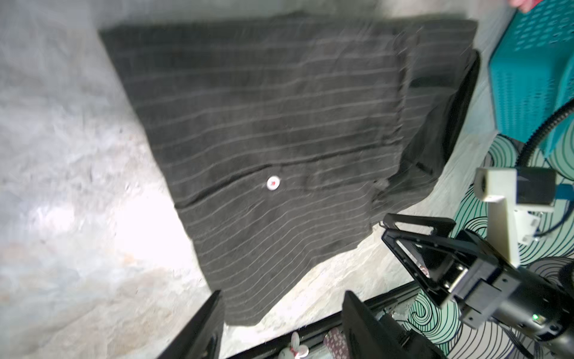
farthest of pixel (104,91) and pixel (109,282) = pixel (109,282)
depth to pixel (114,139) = 13 centimetres
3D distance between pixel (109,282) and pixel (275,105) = 18 centimetres
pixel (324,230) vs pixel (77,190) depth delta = 12 centimetres
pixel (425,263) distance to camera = 23 centimetres
